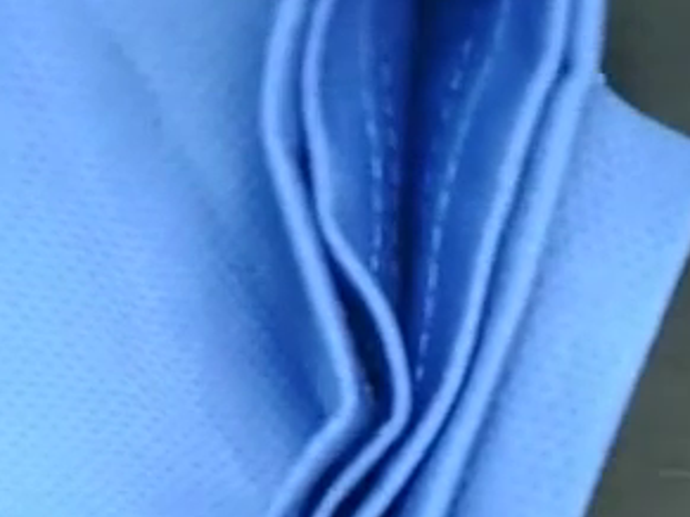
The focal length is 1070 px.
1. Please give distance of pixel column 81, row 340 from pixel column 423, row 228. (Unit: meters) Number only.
0.045
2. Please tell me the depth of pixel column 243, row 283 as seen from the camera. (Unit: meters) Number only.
0.130
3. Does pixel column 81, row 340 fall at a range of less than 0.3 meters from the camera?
yes
